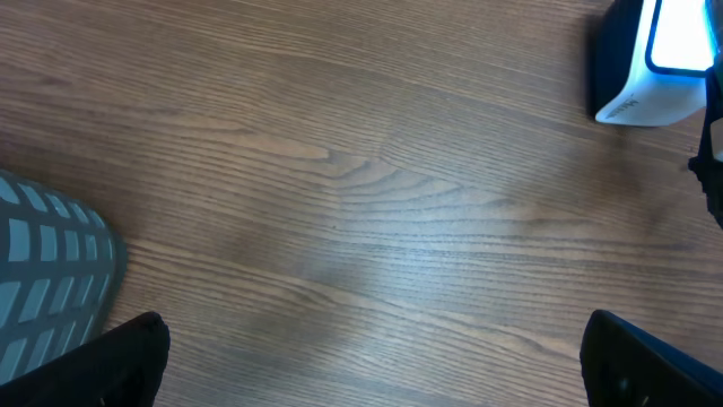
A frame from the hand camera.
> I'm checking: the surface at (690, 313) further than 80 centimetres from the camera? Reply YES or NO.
NO
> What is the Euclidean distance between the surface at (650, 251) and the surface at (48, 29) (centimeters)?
About 62.6 centimetres
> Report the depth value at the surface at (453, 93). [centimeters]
About 37.1 centimetres
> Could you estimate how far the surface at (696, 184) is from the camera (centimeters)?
About 37.8 centimetres
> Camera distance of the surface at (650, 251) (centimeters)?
About 36.3 centimetres
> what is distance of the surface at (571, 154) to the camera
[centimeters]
About 37.2 centimetres
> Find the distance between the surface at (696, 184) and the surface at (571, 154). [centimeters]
About 13.9 centimetres
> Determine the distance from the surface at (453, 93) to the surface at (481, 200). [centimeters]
About 11.2 centimetres
